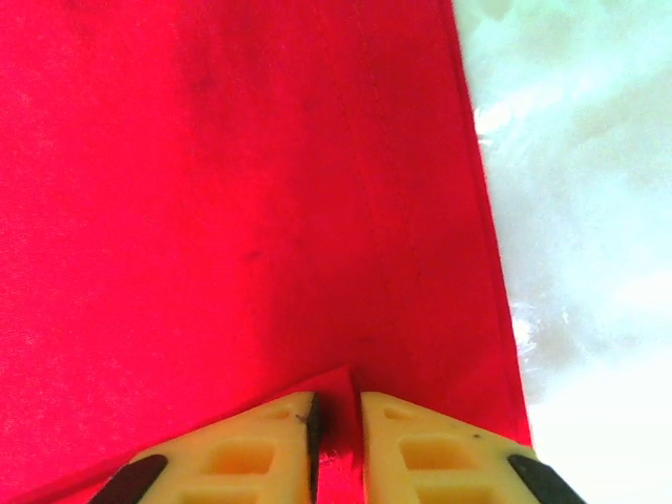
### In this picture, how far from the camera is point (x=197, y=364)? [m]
Maybe 0.093 metres.

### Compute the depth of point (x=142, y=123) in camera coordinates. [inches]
Its depth is about 3.2 inches.

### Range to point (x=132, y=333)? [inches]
Depth: 3.6 inches.

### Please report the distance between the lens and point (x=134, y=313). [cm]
I'd say 9.1 centimetres.

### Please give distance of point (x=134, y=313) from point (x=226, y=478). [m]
They're about 0.047 metres apart.

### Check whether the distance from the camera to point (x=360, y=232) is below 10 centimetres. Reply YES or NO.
YES

